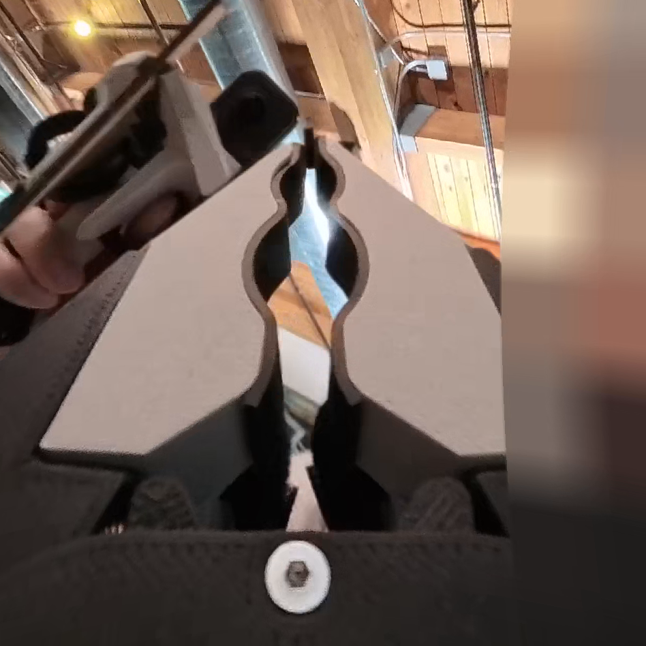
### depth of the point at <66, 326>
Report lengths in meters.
0.083

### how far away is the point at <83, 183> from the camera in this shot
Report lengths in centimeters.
21.1

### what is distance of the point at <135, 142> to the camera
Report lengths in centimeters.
20.4

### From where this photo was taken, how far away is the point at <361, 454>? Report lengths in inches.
3.1

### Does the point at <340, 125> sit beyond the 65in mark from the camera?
yep

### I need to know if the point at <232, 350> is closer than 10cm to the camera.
yep

